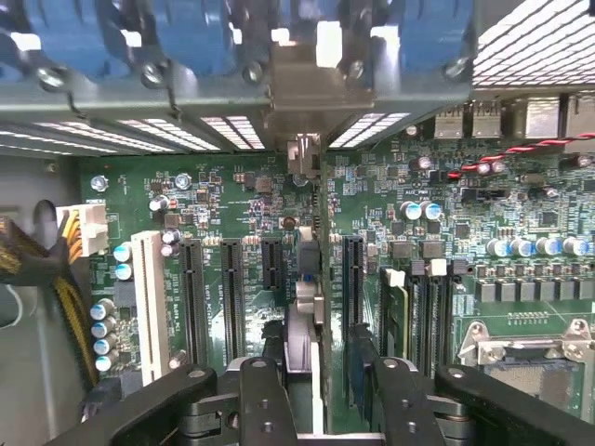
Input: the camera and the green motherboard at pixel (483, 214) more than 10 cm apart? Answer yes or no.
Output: Yes
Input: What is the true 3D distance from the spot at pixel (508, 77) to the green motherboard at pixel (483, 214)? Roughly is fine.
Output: 7 cm
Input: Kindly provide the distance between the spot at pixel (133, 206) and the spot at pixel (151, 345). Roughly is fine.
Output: 7 cm
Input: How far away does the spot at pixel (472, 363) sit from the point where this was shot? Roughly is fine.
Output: 20 cm
